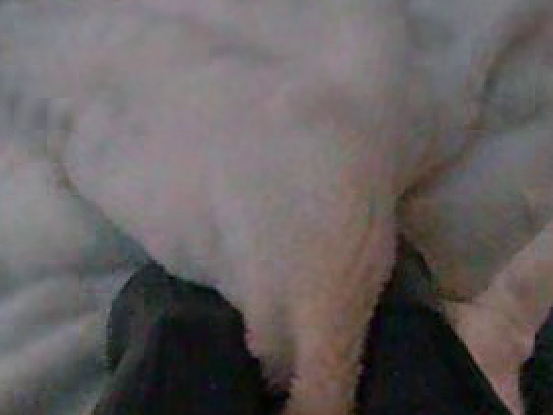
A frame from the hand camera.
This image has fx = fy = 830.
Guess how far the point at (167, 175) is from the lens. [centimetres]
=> 8.9 centimetres.
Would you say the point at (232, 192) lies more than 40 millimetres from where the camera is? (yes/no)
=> Yes.
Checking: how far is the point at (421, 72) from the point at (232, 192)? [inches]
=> Estimated: 1.5 inches.
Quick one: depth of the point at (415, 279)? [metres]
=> The depth is 0.080 metres.
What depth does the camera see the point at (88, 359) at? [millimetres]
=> The depth is 97 millimetres.
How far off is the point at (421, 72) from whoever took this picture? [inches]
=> It's 4.2 inches away.
